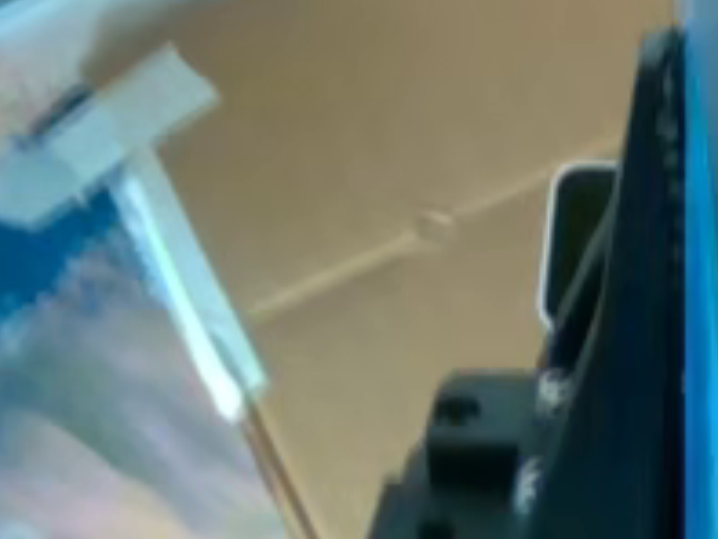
which farther pixel (9, 52) or pixel (541, 165) - pixel (9, 52)
pixel (162, 431) z distance from camera - 0.858 meters
depth to pixel (60, 89) - 0.867 meters
direct distance pixel (162, 431)–pixel (541, 165) - 0.320 meters
camera range to pixel (118, 446) - 0.870 meters
pixel (1, 460) depth from viewpoint - 0.901 meters
